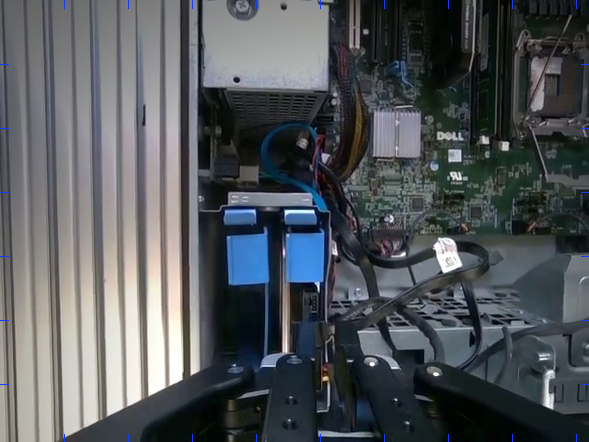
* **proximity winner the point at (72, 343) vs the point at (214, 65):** the point at (214, 65)
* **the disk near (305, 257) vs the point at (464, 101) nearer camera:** the disk near (305, 257)
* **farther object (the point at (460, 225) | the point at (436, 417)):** the point at (460, 225)
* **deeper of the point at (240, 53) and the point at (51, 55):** the point at (51, 55)
